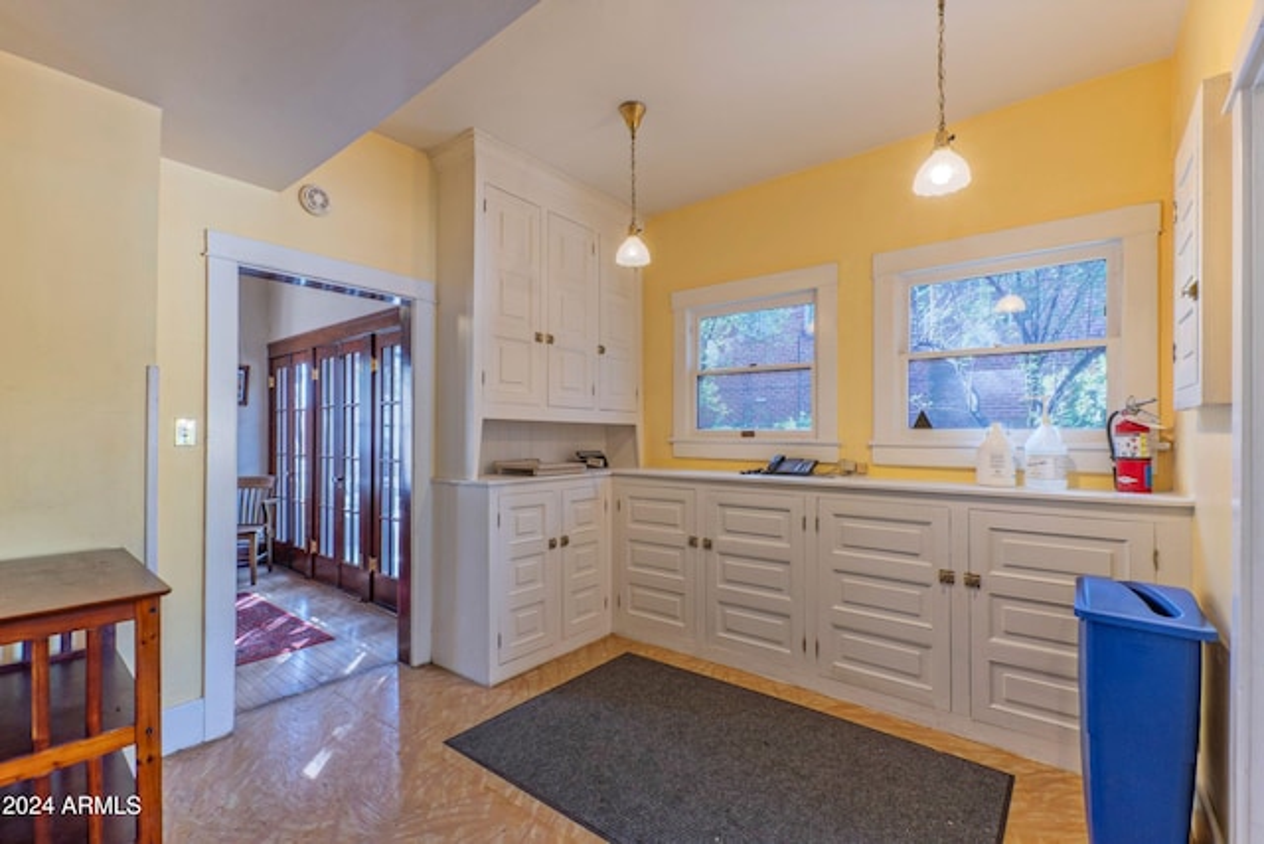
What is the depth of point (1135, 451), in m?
2.266
